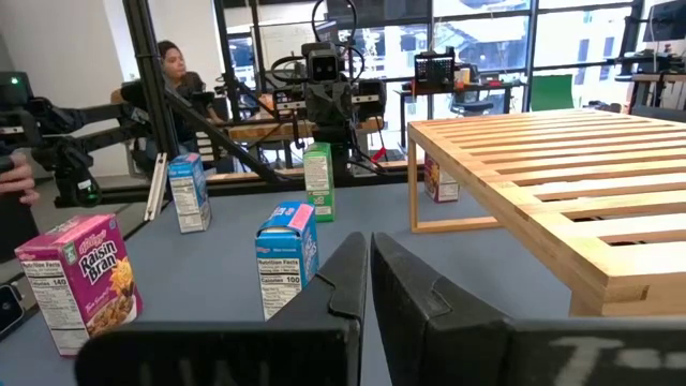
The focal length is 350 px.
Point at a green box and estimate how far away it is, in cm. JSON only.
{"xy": [317, 153], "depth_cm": 55.1}
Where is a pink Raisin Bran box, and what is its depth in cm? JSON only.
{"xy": [75, 258], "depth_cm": 30.5}
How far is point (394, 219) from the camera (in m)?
0.580
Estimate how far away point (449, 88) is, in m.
3.988
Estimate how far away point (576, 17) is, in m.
3.927
